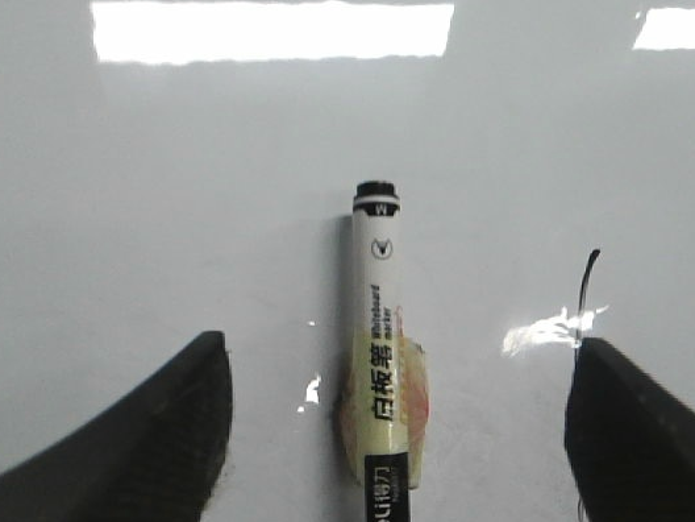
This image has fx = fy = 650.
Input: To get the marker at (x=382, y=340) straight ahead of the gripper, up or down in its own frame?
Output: Down.
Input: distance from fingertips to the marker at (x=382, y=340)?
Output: About 71 mm.
